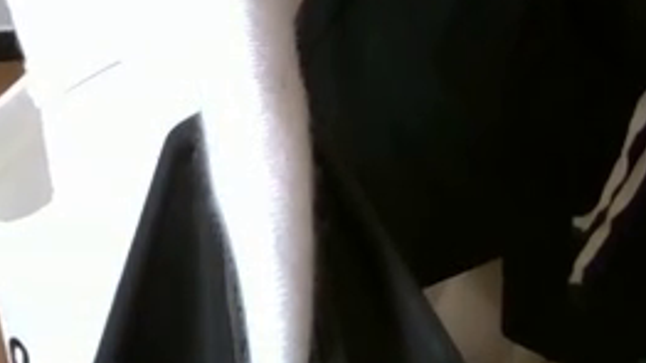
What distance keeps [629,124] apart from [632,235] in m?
0.088

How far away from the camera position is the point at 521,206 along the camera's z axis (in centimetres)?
64.0

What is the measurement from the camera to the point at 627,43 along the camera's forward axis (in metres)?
0.558

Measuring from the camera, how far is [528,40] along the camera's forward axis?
57.1 centimetres

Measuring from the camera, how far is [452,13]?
583 mm

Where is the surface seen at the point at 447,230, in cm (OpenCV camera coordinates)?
(9.9, 4.1, 68.5)

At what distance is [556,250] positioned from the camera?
65.3cm

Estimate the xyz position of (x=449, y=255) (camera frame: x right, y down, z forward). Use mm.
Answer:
(105, 63, 708)

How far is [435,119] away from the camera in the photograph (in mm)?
621

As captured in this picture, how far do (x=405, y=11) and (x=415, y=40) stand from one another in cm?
2.3

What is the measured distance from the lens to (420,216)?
0.680m

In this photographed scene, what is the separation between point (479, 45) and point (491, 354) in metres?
0.723

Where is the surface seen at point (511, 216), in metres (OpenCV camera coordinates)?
(0.143, 0.027, 0.652)

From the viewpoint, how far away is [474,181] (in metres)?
0.635

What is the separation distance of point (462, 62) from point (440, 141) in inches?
2.61

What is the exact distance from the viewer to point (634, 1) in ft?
1.814
